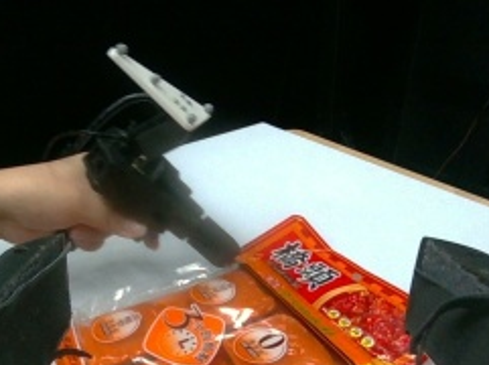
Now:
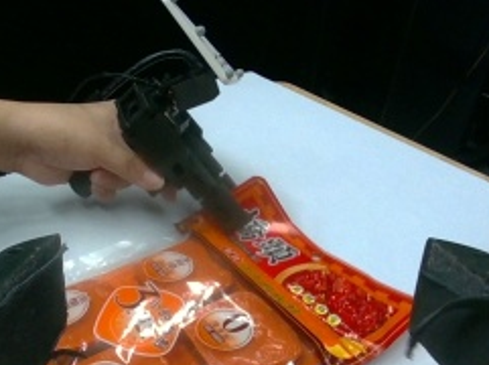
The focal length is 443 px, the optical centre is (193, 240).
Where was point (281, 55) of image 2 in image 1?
[296, 103]
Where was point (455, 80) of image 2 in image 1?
[474, 111]
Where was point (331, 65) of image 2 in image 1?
[347, 108]
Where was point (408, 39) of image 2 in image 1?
[421, 77]
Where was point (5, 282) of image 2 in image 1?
on the gripper
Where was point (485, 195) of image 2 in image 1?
out of view
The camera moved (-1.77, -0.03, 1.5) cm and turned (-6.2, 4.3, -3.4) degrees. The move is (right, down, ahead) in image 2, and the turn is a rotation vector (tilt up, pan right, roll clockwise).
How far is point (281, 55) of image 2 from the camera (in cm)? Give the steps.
Same point in image 1: (296, 103)
Lens distortion: small
With the camera's turn undone = (296, 103) rotated by (6.2, -4.3, 3.4) degrees = (274, 57)
Shift in x = 274 - 281 = -7 px, too small to triangulate
Estimated depth ≈ 160.0 cm
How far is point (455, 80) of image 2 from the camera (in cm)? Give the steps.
Same point in image 1: (474, 111)
Lens distortion: small
With the camera's turn undone = (474, 111) rotated by (6.2, -4.3, 3.4) degrees = (447, 80)
Shift in x = 447 - 455 = -8 px, too small to triangulate
Estimated depth ≈ 138.0 cm
